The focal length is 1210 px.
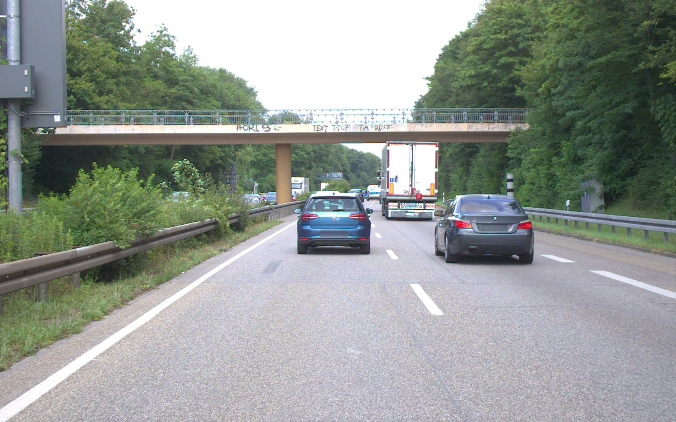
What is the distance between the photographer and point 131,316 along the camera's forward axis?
1444cm

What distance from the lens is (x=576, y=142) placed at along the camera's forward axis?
58661 millimetres

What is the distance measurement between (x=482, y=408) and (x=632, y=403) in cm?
115

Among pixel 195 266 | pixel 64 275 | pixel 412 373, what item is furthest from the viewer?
pixel 195 266

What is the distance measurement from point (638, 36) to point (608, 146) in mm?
13134

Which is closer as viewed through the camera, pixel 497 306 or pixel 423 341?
pixel 423 341

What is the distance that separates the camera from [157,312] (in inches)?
585

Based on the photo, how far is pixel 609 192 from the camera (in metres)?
50.4

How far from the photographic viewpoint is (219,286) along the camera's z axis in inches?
748

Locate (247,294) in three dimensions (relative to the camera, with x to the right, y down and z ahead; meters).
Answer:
(-1.29, 1.27, 17.59)

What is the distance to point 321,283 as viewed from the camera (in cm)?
1969

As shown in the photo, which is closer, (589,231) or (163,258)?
(163,258)

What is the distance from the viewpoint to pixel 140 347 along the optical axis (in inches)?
457

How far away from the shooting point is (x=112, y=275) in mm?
18626

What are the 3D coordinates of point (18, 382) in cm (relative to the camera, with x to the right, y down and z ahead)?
(-248, 137, 941)

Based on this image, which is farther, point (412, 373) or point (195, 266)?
point (195, 266)

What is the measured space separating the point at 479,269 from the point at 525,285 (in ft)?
12.5

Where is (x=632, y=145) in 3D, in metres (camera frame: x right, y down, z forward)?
(12.55, -2.56, 51.05)

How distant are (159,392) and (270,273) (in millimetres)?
12808

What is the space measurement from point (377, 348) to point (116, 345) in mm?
2541

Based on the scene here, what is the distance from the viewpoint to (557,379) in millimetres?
9819

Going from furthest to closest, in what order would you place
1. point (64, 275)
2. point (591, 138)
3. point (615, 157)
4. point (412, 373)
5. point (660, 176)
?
point (591, 138) → point (615, 157) → point (660, 176) → point (64, 275) → point (412, 373)

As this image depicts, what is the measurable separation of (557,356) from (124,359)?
4.00 metres
